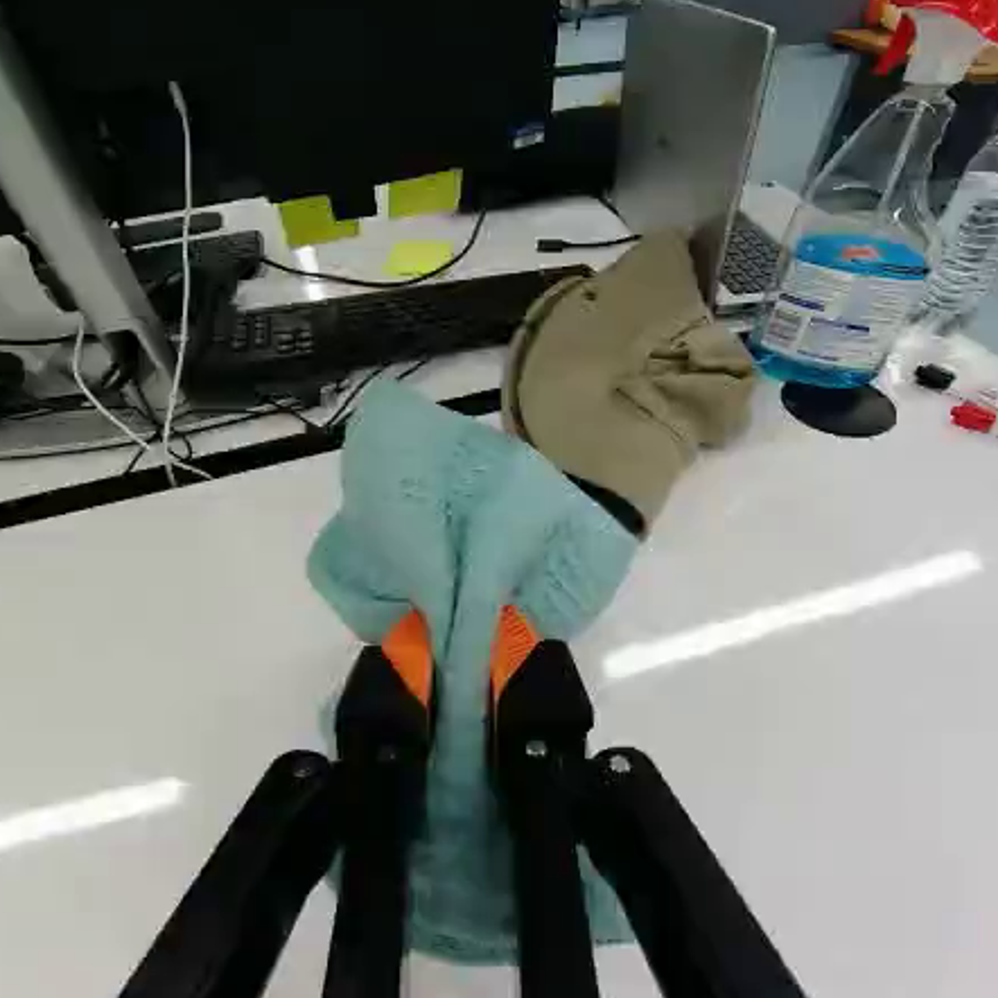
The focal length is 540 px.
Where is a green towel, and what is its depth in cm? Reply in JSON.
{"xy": [459, 524], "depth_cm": 15.8}
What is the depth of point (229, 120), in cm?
41.1
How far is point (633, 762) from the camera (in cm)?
12.3
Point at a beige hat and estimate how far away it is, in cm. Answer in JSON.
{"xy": [628, 380], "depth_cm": 44.1}
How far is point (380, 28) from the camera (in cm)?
39.4
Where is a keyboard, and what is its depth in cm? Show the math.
Pixel: (292, 344)
Opposite edges: (196, 360), (524, 312)
Size in the image = √((524 - 196)² + (360 - 312)²) = 331 px
Physical size ≈ 31.1 cm
Distance = focal length × physical size / size in the image = 540 × 31.1 / 331 = 50.7 cm
